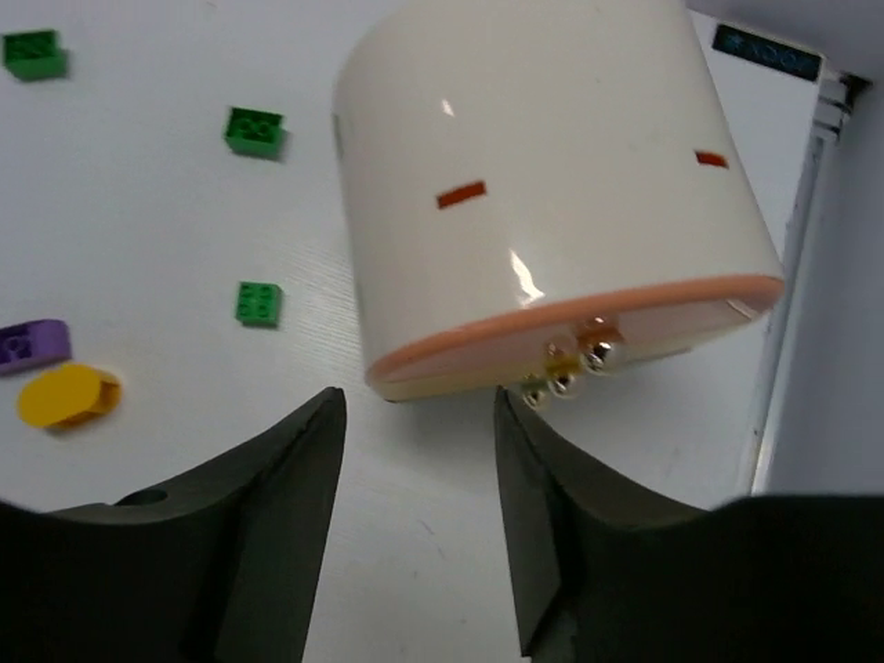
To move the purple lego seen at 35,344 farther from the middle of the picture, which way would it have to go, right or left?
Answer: left
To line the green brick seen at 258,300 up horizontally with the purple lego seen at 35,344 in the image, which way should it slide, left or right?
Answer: left
